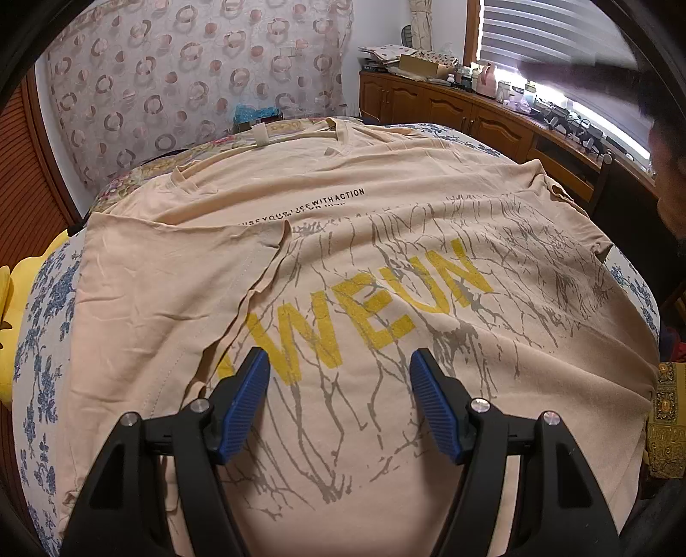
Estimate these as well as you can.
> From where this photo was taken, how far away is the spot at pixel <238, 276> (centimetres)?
around 14.7 centimetres
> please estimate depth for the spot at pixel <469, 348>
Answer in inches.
around 4.7 inches
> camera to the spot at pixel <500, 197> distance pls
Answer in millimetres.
around 213 millimetres
